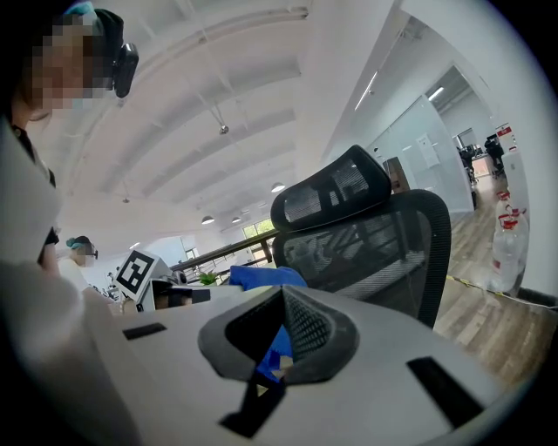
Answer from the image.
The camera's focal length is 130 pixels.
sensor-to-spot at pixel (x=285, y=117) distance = 2.96 m
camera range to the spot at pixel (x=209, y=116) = 2.11 m
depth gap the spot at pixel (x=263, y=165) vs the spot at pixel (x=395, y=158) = 3.67 m
